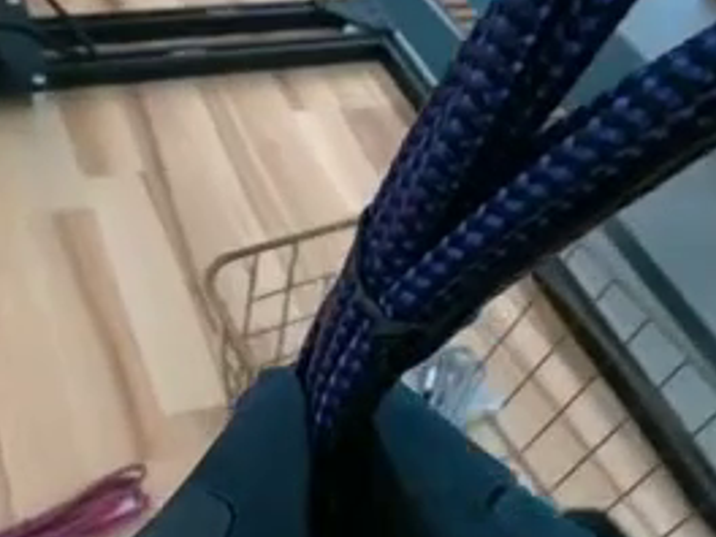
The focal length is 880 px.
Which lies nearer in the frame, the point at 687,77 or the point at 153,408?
the point at 687,77

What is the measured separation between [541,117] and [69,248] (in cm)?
53.9

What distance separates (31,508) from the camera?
450mm

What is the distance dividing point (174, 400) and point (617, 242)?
1689mm

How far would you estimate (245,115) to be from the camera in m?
0.713

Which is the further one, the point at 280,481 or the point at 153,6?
the point at 153,6

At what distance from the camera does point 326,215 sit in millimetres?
658

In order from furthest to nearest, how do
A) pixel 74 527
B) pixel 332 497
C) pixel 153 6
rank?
pixel 153 6 > pixel 74 527 > pixel 332 497

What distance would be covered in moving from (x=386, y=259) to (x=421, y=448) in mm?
18

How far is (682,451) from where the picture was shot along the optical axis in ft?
1.893

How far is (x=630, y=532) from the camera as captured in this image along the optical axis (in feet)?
1.772

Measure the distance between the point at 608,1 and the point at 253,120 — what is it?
0.655 metres

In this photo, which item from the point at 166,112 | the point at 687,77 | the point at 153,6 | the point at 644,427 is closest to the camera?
the point at 687,77

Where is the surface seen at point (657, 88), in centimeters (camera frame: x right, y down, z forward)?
(2.2, -1.4, 6.9)

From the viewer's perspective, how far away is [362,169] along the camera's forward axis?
0.704 metres

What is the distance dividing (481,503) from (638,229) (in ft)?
7.000

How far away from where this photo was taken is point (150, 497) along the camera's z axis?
0.473 meters

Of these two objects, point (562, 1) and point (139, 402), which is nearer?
point (562, 1)

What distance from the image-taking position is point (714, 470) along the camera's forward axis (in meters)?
0.571

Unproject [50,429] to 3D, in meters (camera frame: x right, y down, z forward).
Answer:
(-0.175, 0.092, 0.484)

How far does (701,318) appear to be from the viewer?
1.961 metres

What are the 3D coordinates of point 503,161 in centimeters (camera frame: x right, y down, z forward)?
(1.2, -0.9, 7.9)

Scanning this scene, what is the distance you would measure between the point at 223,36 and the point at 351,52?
0.117 meters
